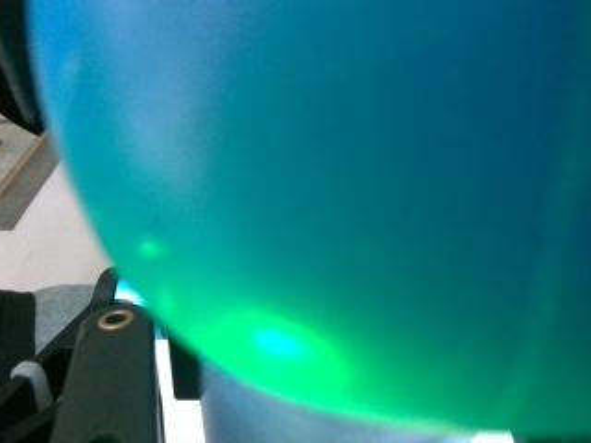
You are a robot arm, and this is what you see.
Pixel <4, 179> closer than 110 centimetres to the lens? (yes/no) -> No.
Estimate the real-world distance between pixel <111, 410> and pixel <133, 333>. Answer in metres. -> 0.017 metres.
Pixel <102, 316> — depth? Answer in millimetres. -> 74 millimetres.
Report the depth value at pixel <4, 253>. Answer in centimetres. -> 110.1 centimetres.
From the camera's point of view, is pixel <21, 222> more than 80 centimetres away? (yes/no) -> Yes.
